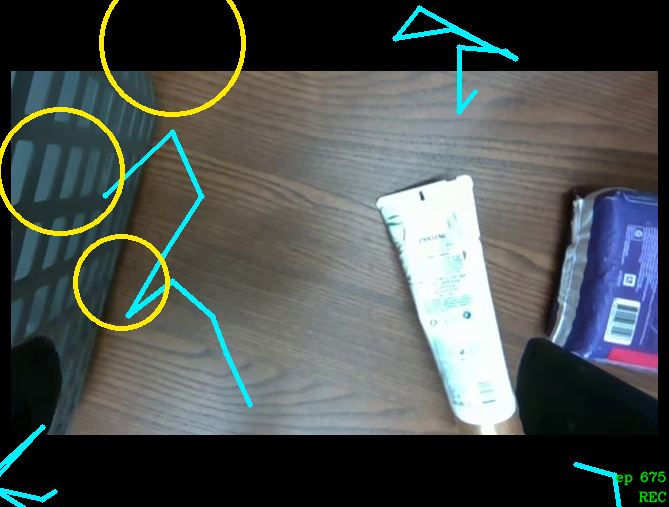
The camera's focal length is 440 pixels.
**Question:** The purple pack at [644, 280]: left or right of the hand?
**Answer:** right

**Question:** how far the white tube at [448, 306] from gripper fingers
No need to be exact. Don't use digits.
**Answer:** twenty-eight centimetres

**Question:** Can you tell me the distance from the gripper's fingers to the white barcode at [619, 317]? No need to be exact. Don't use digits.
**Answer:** thirty-four centimetres

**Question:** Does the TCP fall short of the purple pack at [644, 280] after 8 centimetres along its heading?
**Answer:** yes

